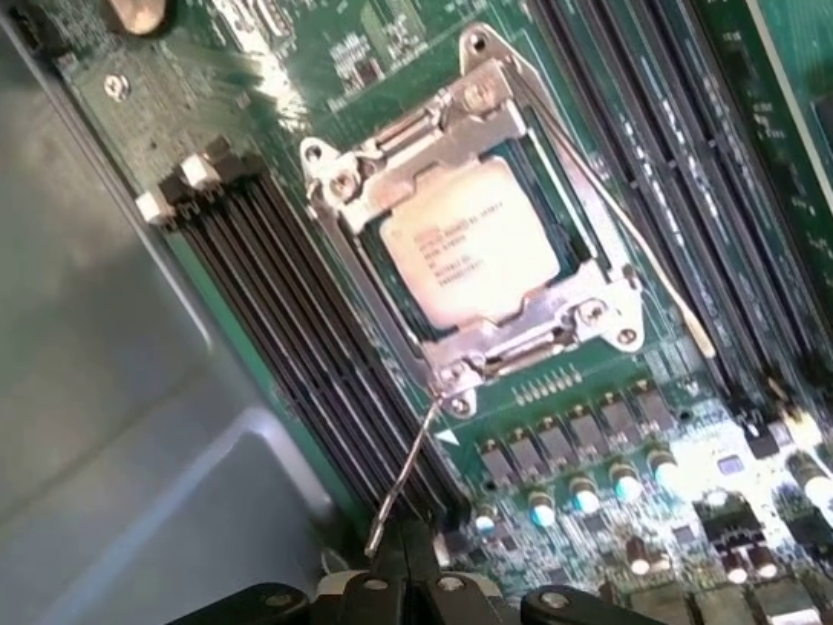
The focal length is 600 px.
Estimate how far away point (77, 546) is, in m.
0.136
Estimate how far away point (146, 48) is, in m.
0.188
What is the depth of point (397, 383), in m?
0.207
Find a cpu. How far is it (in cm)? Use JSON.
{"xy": [467, 256], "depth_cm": 17.7}
